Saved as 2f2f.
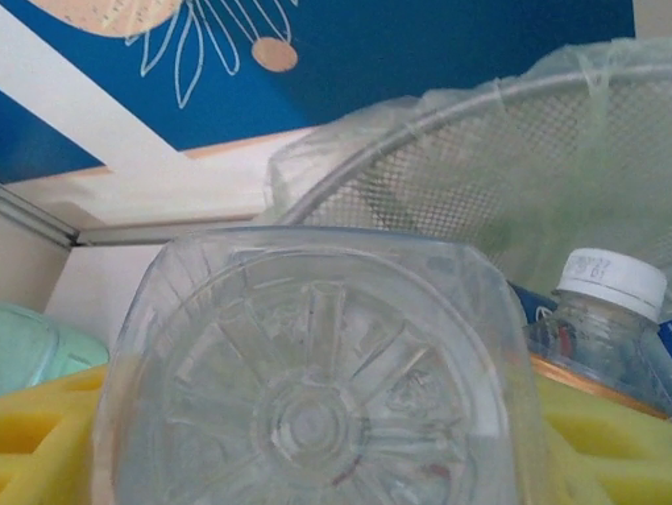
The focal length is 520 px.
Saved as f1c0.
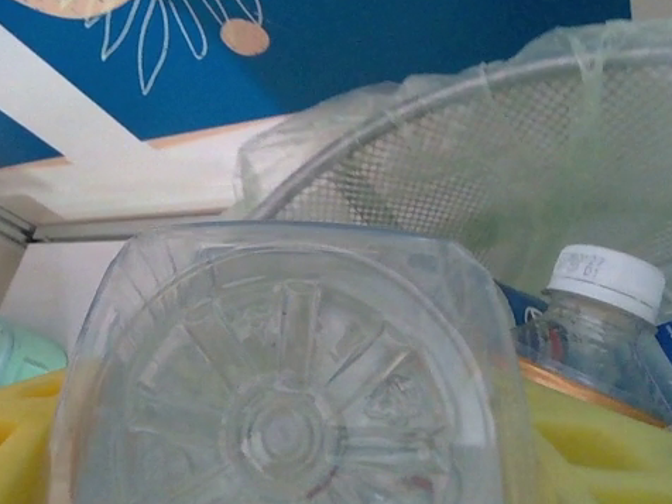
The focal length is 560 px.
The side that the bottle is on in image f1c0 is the right.
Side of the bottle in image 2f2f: right.
